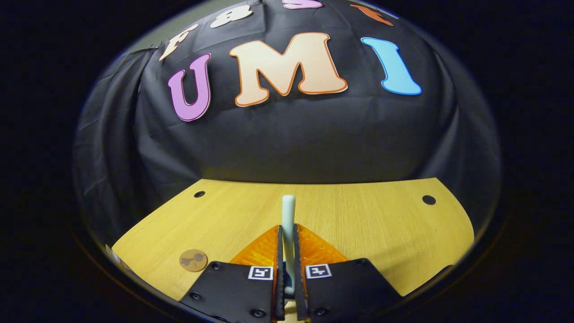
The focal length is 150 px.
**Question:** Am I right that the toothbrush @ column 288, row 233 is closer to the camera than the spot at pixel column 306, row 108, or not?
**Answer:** yep

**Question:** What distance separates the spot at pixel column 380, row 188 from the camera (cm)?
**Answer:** Depth: 40.0 cm.

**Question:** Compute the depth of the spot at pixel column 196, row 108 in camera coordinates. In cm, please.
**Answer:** Roughly 43.8 cm.

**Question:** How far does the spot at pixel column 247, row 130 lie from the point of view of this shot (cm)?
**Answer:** It's roughly 49.2 cm from the lens.

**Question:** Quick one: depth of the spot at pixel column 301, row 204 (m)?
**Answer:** Maybe 0.393 m.

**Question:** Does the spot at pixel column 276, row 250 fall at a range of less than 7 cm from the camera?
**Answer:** nope

